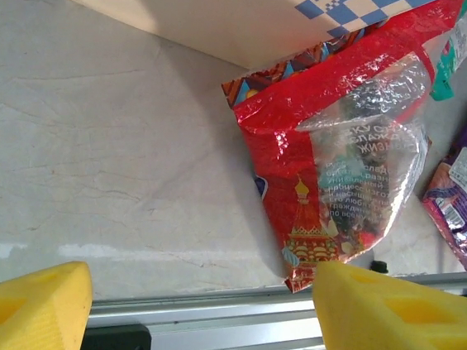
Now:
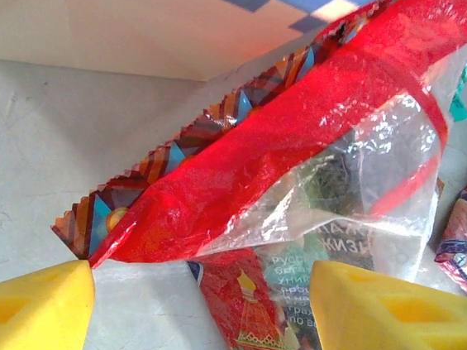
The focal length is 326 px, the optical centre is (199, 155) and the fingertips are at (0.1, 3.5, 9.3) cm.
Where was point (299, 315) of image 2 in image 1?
[337, 209]
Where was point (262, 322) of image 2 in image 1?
[310, 218]
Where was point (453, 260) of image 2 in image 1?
[435, 202]
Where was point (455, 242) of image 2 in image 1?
[437, 190]
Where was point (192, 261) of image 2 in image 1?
[261, 177]
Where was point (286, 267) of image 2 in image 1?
[334, 170]
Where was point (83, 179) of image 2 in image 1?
[196, 108]
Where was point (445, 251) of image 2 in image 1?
[429, 196]
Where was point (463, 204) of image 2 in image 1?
[444, 166]
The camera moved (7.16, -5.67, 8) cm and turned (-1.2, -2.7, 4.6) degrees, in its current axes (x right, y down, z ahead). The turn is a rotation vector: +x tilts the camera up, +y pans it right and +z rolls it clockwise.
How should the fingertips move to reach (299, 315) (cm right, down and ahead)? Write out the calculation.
Match in image 1: (337, 209)
Lens distortion: small
With the camera's turn undone = (337, 209) rotated by (1.2, 2.7, -4.6) degrees = (359, 191)
Shift in y = 191 - 315 = -124 px
Pixels from centre = 191 - 155 = 36 px
Depth = (focal length * move down - pixels from centre * move ahead) / shift = (326 * (-5.67) - 36 * 8) / (-124) = (-1848.42 - 288) / (-124) = -2136.42 / (-124) = 17.2 cm
Right of the camera = (x - centre x) * depth / focal length = (299 - 199) * 17.2 / 326 = 5.3 cm
Down from the camera = (y - centre y) * depth / focal length = (315 - 155) * 17.2 / 326 = 8.4 cm
Offset = (right, down, depth) - fingertips = (5.3, 8.4, 17.2) - (0.1, 3.5, 9.3) = (5.2, 4.9, 7.9) cm
Is that point where the fingertips would close? no
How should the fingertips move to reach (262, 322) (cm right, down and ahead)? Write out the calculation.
Match in image 1: (310, 218)
Lens distortion: small
With the camera's turn undone = (310, 218) rotated by (1.2, 2.7, -4.6) degrees = (332, 202)
Shift in y = 202 - 322 = -120 px
Pixels from centre = 202 - 155 = 47 px
Depth = (focal length * move down - pixels from centre * move ahead) / shift = (326 * (-5.67) - 47 * 8) / (-120) = (-1848.42 - 376) / (-120) = -2224.42 / (-120) = 18.5 cm
Right of the camera = (x - centre x) * depth / focal length = (262 - 199) * 18.5 / 326 = 3.6 cm
Down from the camera = (y - centre y) * depth / focal length = (322 - 155) * 18.5 / 326 = 9.5 cm
Offset = (right, down, depth) - fingertips = (3.6, 9.5, 18.5) - (0.1, 3.5, 9.3) = (3.5, 6.0, 9.2) cm
Is that point where the fingertips would close? no
